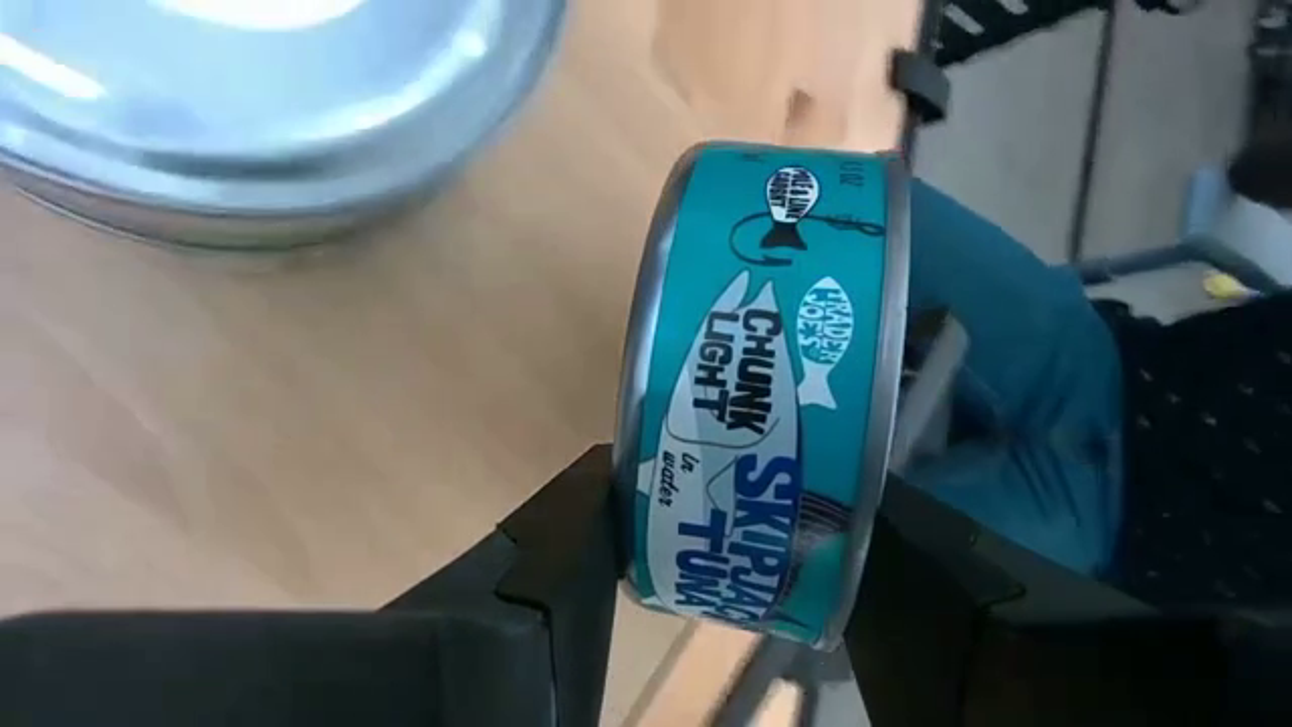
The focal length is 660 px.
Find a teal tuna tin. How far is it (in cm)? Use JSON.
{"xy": [758, 404], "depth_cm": 8.2}
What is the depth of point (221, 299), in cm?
12.1
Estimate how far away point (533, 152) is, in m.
0.149
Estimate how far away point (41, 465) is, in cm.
10.9
